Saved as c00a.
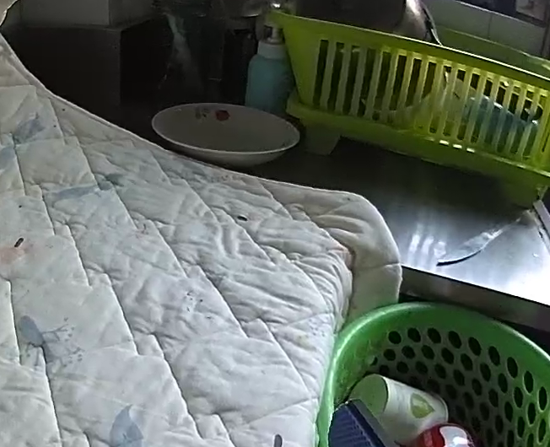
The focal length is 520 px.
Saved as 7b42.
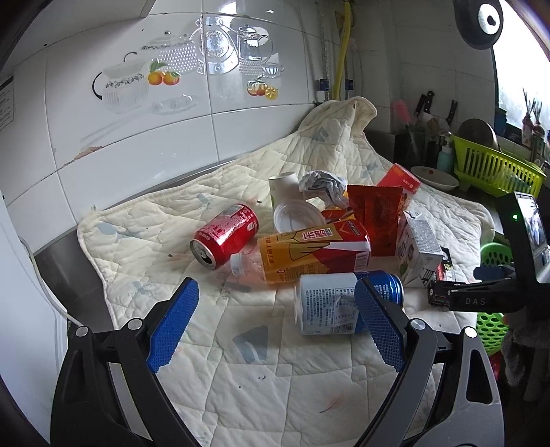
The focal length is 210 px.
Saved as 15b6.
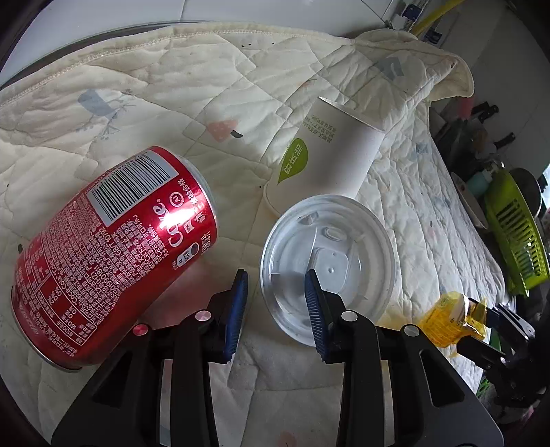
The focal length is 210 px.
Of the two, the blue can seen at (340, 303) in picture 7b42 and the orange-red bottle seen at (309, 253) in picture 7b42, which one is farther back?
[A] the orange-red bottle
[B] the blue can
A

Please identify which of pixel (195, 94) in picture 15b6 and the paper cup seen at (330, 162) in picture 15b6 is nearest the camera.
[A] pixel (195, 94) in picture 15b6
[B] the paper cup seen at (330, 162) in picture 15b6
B

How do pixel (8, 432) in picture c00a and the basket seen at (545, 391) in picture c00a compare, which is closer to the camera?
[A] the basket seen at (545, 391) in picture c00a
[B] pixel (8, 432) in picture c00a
B

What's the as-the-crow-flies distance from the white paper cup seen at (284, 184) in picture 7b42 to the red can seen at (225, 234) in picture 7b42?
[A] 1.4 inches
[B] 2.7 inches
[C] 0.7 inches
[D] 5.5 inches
D

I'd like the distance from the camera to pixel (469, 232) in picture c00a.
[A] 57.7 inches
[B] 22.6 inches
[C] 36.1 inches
B

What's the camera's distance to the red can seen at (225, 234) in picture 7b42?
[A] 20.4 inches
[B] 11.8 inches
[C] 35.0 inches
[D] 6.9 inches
B

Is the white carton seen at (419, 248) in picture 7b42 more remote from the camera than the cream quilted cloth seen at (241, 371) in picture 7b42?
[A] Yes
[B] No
A

